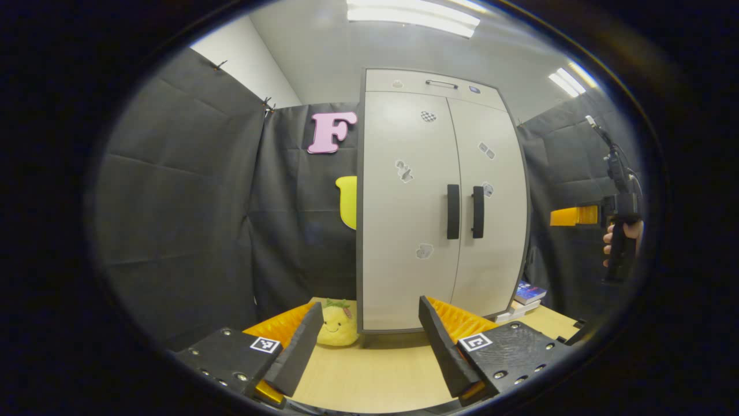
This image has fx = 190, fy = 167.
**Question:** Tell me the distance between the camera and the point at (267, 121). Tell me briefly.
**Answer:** 934 millimeters or so.

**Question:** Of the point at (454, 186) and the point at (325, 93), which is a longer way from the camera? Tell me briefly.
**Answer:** The point at (325, 93) is further.

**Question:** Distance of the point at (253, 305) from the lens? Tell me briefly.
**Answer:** 770 millimeters from the camera.

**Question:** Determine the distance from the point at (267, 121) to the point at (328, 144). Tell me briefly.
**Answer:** Roughly 485 millimeters.

